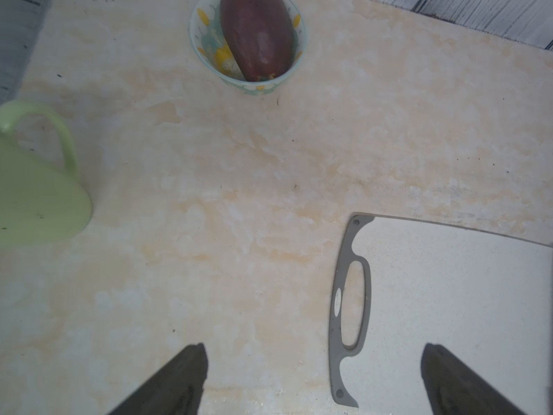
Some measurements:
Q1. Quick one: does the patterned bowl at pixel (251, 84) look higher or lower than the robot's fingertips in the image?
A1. The patterned bowl at pixel (251, 84) is higher in the image.

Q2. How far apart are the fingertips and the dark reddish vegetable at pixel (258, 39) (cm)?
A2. Roughly 25.0 cm.

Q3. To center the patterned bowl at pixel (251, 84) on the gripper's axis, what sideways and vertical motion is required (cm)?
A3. It's 5.4 cm left and 9.3 cm up in the gripper's frame.

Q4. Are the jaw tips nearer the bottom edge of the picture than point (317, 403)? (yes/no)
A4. No.

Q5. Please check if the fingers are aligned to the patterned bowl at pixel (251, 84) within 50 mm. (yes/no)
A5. no

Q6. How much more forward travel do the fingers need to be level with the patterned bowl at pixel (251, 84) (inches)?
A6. It's 8.0 in.

